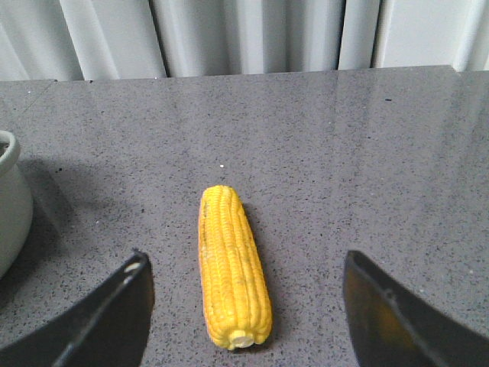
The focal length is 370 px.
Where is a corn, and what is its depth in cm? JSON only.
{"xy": [234, 293], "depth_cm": 27.1}
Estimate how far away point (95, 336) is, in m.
0.07
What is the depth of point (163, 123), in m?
0.55
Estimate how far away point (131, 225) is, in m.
0.40
